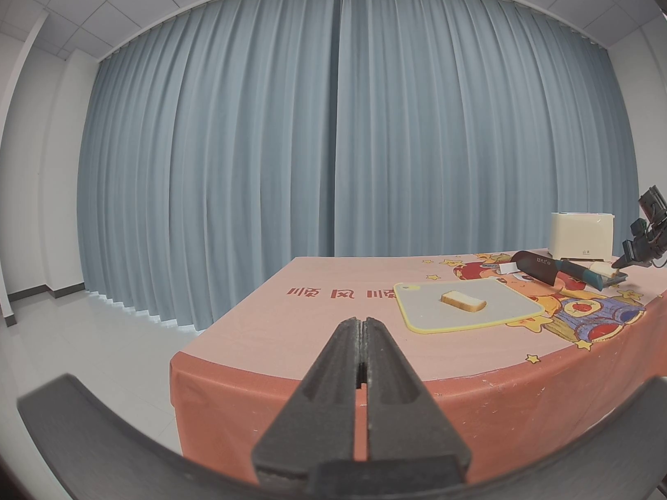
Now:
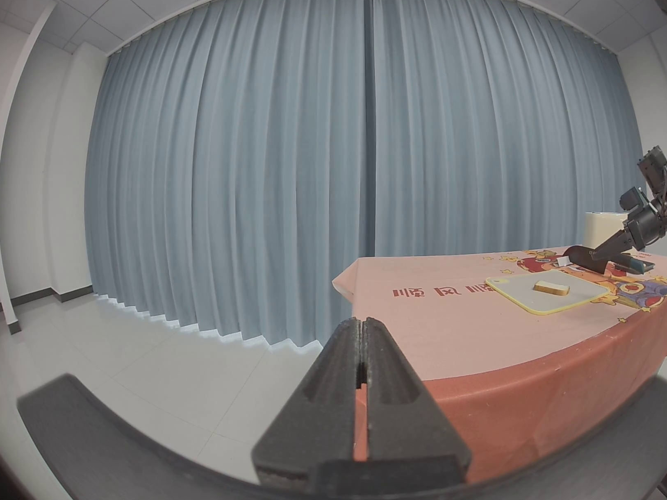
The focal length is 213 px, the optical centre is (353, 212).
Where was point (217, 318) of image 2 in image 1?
[193, 313]
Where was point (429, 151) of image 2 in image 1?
[391, 151]
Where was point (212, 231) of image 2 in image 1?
[187, 230]
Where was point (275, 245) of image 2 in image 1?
[243, 243]
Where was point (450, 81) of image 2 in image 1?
[417, 79]
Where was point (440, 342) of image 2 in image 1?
[279, 339]
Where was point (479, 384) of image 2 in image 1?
[268, 386]
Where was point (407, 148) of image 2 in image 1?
[368, 148]
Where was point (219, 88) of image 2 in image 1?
[195, 94]
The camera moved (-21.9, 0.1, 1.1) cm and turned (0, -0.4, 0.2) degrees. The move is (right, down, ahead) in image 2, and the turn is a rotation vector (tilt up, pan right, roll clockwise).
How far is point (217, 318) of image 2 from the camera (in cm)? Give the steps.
In image 1: (193, 313)
Lens distortion: too large to triangulate
Estimated depth ≈ 125.1 cm
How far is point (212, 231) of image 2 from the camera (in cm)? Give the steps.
In image 1: (187, 230)
Lens distortion: too large to triangulate
Estimated depth ≈ 125.9 cm
